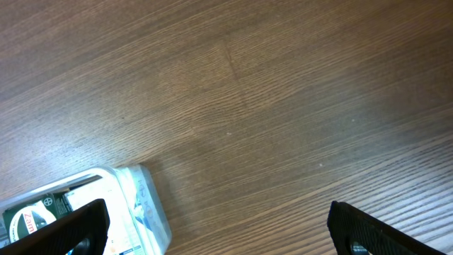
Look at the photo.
**How far is the container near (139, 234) from the end effector fingertips?
A. 530 mm B. 200 mm C. 326 mm**
B.

**How far is the green Zam-Buk box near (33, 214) from the end effector fingertips?
A. 56 mm B. 120 mm C. 257 mm**
C.

